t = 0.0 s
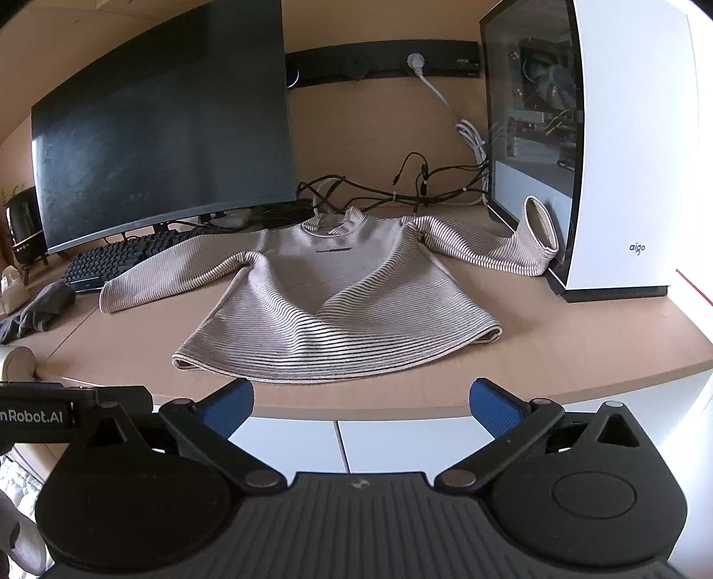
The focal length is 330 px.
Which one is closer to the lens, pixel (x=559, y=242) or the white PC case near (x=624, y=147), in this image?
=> the white PC case near (x=624, y=147)
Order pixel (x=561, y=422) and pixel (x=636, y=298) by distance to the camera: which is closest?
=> pixel (x=561, y=422)
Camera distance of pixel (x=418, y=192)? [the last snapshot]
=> 675 mm
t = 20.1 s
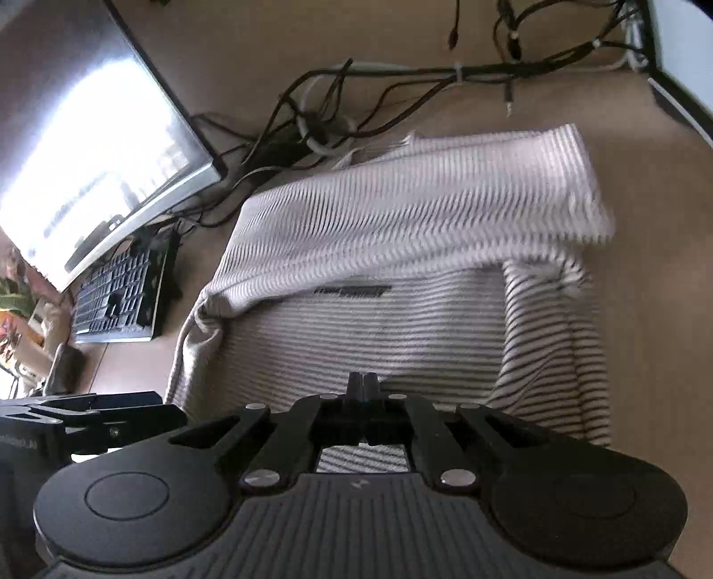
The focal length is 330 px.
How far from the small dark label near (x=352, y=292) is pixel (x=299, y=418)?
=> 130 mm
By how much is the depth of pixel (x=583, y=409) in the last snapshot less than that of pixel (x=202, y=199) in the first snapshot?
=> 421 mm
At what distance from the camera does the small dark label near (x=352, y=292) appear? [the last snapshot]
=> 208 mm
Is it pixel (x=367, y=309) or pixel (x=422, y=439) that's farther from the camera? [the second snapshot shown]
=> pixel (x=367, y=309)
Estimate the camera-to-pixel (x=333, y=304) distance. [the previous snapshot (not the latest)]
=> 366 mm
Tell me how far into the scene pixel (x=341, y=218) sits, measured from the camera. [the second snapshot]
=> 215 mm
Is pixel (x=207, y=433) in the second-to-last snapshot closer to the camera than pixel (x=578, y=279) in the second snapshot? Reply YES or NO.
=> YES
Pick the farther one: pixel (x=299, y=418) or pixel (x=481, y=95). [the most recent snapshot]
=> pixel (x=481, y=95)
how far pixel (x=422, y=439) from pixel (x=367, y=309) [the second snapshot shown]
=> 127 mm
